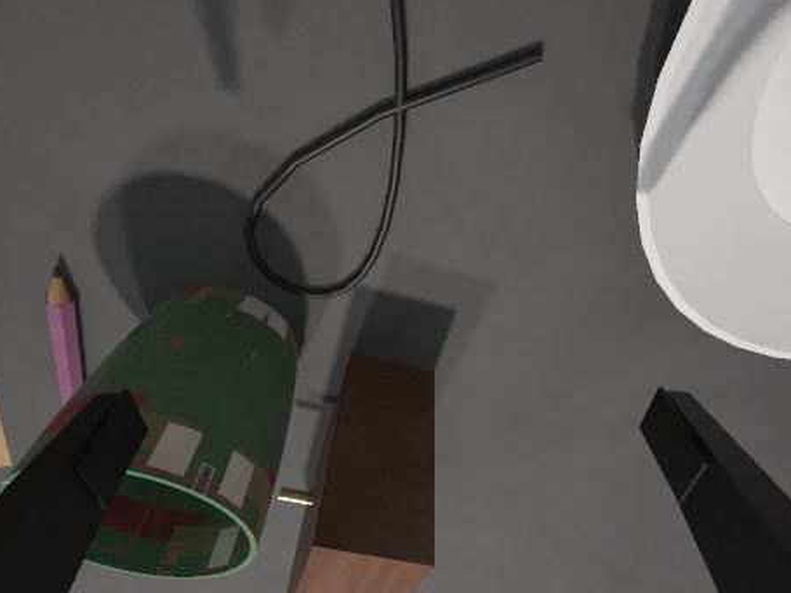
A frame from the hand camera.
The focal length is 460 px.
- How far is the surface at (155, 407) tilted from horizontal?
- about 89 degrees
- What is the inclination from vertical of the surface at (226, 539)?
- about 0 degrees
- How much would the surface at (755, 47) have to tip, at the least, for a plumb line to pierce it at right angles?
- about 25 degrees
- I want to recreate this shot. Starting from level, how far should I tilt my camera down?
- about 51 degrees
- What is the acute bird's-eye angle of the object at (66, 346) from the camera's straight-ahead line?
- about 15 degrees
